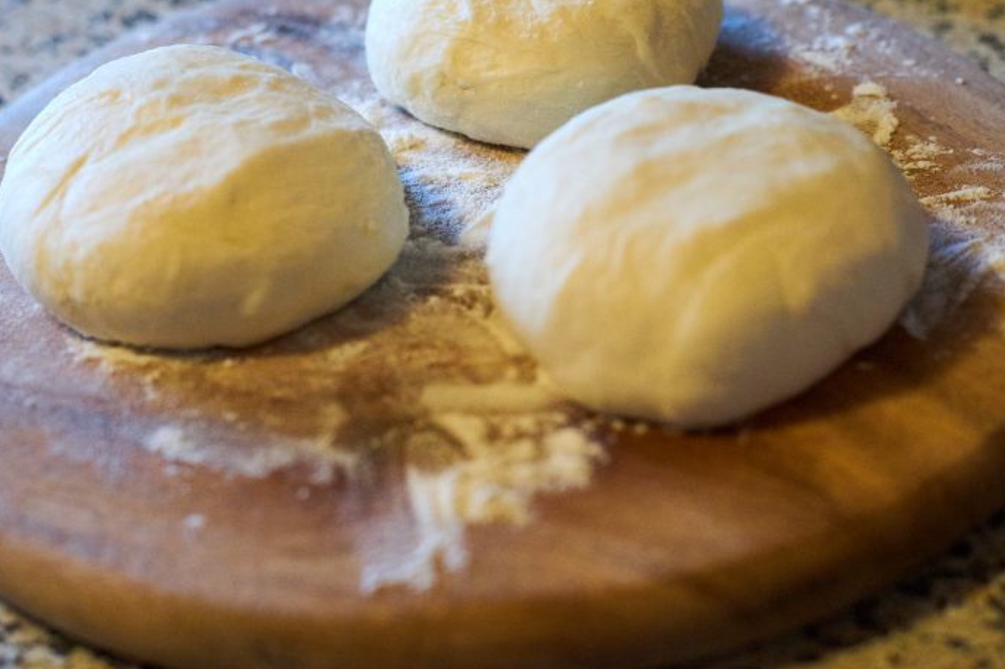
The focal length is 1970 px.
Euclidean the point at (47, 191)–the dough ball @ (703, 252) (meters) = 0.175
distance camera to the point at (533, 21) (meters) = 0.571
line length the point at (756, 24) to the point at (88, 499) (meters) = 0.281
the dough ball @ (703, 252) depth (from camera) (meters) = 0.464
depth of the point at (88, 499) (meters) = 0.467
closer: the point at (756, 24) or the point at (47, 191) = point at (47, 191)
